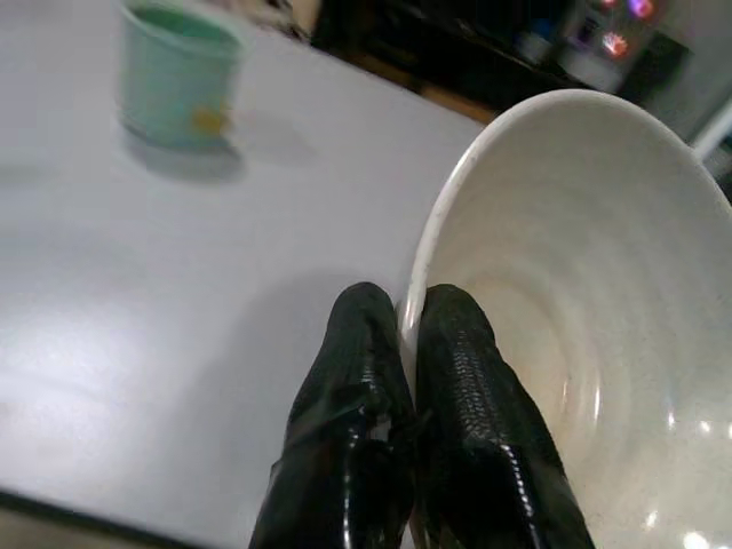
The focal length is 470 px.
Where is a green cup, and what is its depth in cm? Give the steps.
Pixel: (181, 56)
Edge pixels: (121, 72), (234, 75)
Span in pixels = √((234 - 121)² + (75 - 72)²) = 113 px
Actual span ≈ 7.6 cm
Distance from the camera = focal length × actual span / span in pixels = 470 × 7.6 / 113 = 31.6 cm
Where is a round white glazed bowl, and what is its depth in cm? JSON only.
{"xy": [580, 222], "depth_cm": 15.2}
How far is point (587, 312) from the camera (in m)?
0.165
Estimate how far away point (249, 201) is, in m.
0.336
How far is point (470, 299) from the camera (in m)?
0.082
